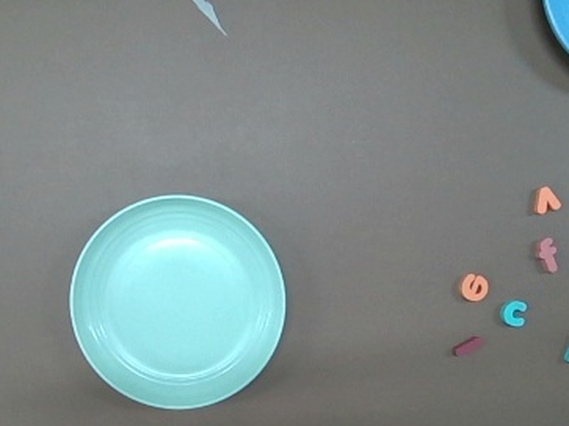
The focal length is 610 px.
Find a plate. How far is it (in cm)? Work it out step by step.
Position in the image: (176, 287)
Edges: (71, 302), (284, 302)
Apparent size = 284 - 71 = 213 px
Real size ≈ 19.5 cm
Depth = focal length · real size / apparent size = 610 · 19.5 / 213 = 55.8 cm
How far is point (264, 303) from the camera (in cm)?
56.7
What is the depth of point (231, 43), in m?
0.562
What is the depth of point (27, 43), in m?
0.560
